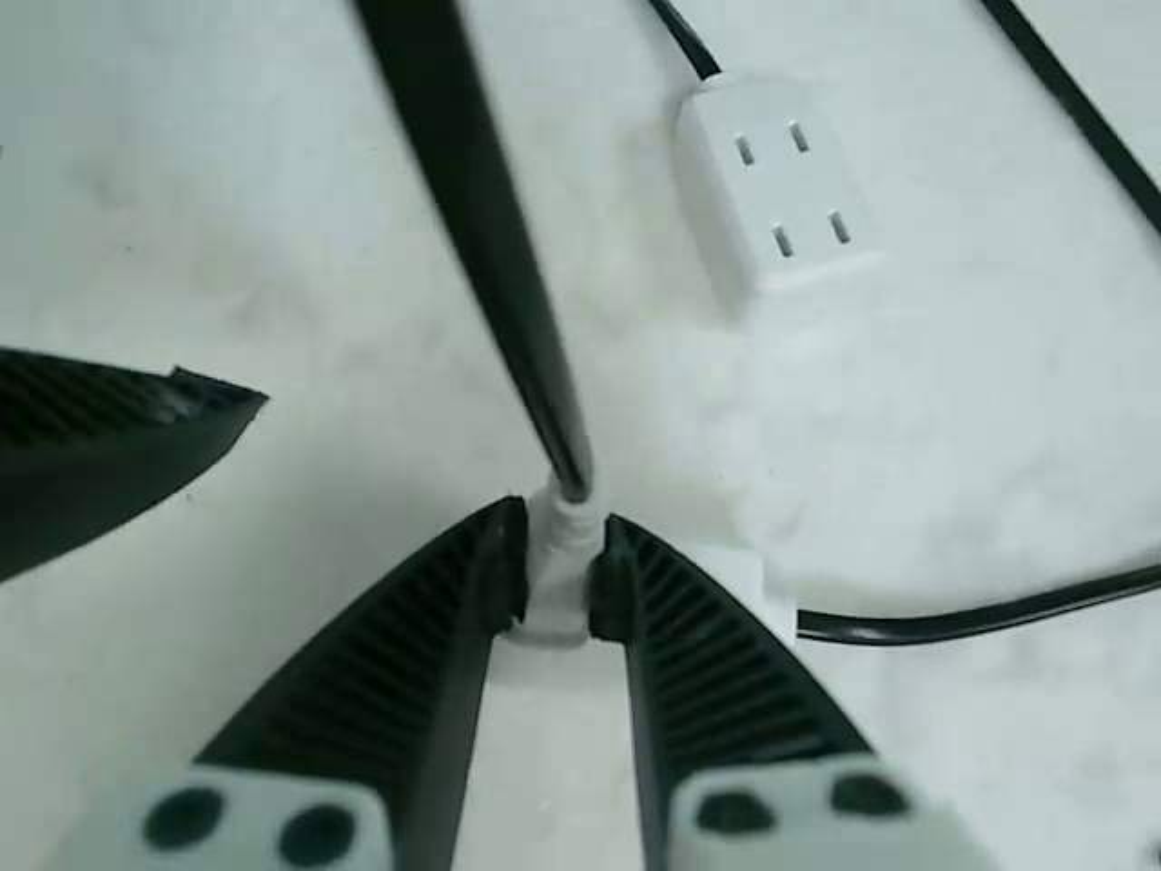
In this image, is the white outlet socket located at (770, 182) narrower than 1.9 cm? Write 1 for yes and 0 for no.
0
Camera-to-white outlet socket located at (770, 182) range?
Somewhere near 16.5 cm.
